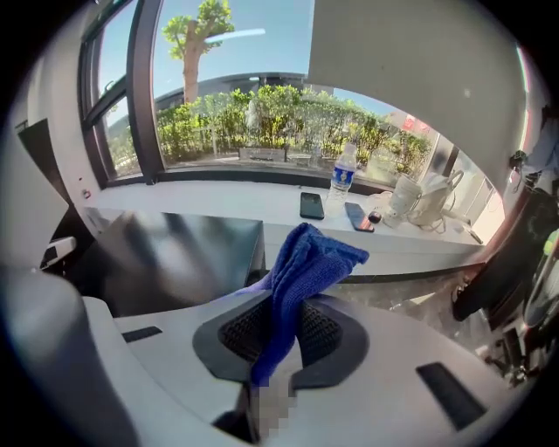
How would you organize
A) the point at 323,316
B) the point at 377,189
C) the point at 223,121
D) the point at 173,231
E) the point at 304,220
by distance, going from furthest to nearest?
1. the point at 377,189
2. the point at 223,121
3. the point at 304,220
4. the point at 173,231
5. the point at 323,316

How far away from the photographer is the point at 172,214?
241 mm

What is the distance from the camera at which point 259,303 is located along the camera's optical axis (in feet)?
0.261

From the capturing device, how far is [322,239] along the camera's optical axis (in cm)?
9.9

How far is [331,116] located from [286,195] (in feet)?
1.405

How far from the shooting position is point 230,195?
507 mm

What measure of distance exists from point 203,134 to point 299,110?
484mm

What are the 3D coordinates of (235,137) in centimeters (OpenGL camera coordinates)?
(-23.6, 43.3, -55.7)

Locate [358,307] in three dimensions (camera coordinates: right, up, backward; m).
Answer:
(0.045, -0.049, -0.066)

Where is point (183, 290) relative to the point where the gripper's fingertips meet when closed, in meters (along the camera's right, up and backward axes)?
(-0.118, -0.028, -0.027)

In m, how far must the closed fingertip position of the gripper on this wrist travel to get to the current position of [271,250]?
0.366

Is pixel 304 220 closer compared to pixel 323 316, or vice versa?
pixel 323 316

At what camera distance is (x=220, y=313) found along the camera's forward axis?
6.0 cm

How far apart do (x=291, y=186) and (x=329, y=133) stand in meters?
0.316

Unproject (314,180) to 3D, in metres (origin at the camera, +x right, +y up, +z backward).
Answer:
(0.145, 0.217, -0.603)

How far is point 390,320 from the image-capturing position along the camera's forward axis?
48 mm

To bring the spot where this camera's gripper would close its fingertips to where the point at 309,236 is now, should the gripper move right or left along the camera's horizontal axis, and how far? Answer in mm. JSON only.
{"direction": "right", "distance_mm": 27}

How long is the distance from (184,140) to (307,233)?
86.1 centimetres

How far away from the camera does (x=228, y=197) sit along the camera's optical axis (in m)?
0.494

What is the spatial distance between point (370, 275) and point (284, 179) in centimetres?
65.8

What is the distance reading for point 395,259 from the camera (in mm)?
495

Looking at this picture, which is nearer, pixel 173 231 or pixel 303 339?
pixel 303 339

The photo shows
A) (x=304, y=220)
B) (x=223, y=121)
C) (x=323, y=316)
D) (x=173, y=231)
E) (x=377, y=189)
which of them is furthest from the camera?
(x=377, y=189)

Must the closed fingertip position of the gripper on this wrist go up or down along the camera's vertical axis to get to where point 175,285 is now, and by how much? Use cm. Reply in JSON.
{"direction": "down", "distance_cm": 2.4}

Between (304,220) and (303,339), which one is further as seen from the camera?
(304,220)

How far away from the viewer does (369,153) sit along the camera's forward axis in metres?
0.563

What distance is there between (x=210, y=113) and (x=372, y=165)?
0.867 m
